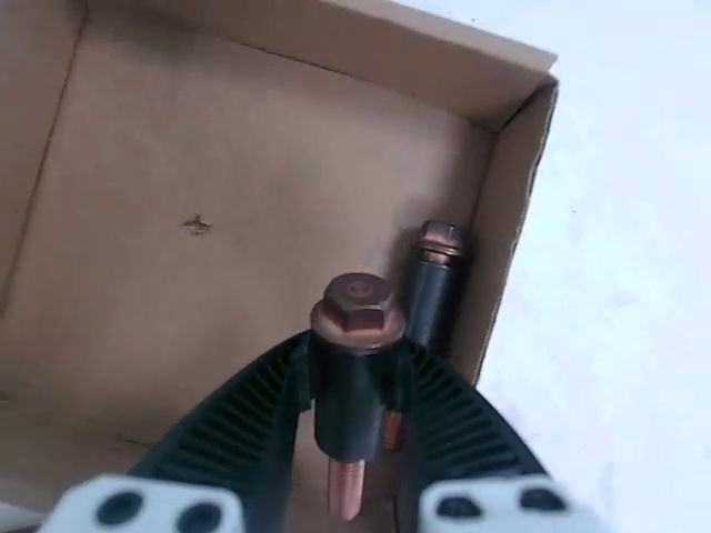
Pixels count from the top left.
How far does the camera sit from the black sleeve at (353, 368)? Use inches. -> 4.6
Determine whether the cardboard box at (223, 179) is positioned at a distance of less than 2.9 inches from the camera. -> No.
Pixel (450, 442) or pixel (210, 183), farther from camera? -> pixel (210, 183)
Estimate the distance from the camera to pixel (670, 171). Use inches. -> 7.0
How much distance lies between the cardboard box at (223, 179) and the black sleeve at (353, 368), point to point? Use inches. -> 3.6
What distance separates pixel (383, 61) from the camera? Use inches. -> 6.3
What's the straight distance from pixel (210, 183) over to pixel (670, 171)? Use inches. -> 6.3
At what distance from the camera does pixel (164, 146) appear? Use inches. -> 6.9
